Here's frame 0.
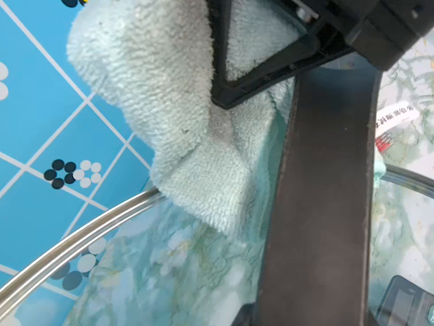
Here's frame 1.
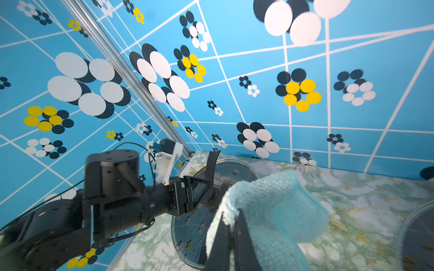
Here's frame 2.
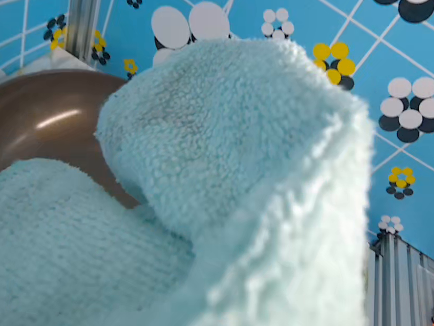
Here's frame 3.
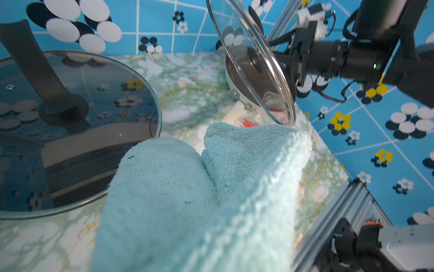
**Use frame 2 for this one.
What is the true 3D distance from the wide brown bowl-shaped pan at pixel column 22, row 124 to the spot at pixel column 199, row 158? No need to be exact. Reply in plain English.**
About 517 mm apart.

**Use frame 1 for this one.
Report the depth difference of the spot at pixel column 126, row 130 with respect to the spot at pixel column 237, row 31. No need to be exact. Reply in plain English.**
By about 309 mm.

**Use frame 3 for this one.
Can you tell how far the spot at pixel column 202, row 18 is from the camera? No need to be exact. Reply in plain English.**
Somewhere near 513 mm.

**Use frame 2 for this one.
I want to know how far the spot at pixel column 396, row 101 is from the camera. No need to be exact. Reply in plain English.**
The depth is 542 mm.

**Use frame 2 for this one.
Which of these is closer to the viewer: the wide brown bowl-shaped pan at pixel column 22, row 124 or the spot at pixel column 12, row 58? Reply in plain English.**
The wide brown bowl-shaped pan at pixel column 22, row 124 is the nearer one.

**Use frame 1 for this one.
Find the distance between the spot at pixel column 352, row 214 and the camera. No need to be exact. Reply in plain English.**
391 mm.

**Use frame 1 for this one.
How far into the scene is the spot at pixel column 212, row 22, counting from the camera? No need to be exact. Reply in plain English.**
About 376 mm from the camera.

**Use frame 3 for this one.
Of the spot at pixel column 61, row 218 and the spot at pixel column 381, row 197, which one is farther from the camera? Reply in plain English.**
The spot at pixel column 381, row 197, I'd say.

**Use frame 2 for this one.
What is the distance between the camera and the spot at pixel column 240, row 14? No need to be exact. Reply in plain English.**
Approximately 554 mm.

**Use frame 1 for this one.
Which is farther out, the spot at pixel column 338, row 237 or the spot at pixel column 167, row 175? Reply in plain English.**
The farther one is the spot at pixel column 338, row 237.

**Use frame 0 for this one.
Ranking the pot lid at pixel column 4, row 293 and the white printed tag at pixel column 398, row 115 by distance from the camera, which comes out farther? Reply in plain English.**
The white printed tag is deeper.

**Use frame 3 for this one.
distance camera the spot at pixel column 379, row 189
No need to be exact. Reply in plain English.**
590 mm.

